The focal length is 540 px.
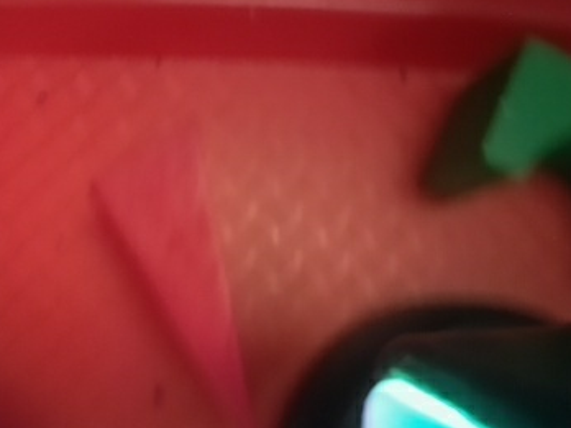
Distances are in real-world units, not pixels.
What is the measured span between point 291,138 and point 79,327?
74 mm

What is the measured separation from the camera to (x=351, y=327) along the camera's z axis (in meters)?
0.14

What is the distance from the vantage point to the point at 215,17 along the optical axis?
136mm

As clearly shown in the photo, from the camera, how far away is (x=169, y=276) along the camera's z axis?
0.14 meters

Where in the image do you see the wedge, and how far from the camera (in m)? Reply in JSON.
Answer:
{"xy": [168, 264], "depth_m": 0.135}

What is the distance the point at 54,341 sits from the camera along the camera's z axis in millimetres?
129

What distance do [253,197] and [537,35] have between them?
0.269 ft

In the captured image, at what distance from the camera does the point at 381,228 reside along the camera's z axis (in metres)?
0.15

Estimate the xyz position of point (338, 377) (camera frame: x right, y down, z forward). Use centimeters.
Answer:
(1.4, 4.1, 13.8)

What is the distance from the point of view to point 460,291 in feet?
0.48

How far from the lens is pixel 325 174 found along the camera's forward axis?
0.478 ft

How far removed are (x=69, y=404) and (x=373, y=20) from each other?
0.12 meters

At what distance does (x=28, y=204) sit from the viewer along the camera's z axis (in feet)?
0.44

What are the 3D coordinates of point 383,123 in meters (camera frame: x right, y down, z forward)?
(0.026, -0.024, 0.150)
